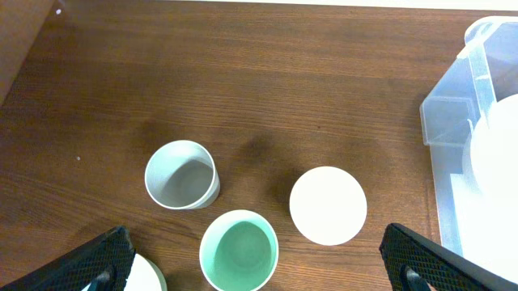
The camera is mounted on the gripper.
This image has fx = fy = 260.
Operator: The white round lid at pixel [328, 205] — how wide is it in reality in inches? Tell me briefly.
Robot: About 3.0in across.
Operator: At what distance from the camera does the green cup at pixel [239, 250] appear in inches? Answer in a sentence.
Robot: That's 13.0in.
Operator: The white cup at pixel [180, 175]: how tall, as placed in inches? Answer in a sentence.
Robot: It's 3.4in tall.
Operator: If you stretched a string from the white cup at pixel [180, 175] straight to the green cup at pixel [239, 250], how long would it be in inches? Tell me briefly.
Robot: Around 5.0in.
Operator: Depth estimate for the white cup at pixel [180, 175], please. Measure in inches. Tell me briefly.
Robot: 14.1in or so.
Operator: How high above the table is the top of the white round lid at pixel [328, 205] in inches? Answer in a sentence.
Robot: Its top is 3.4in up.
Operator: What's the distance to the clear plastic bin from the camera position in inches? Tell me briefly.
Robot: 9.7in or so.
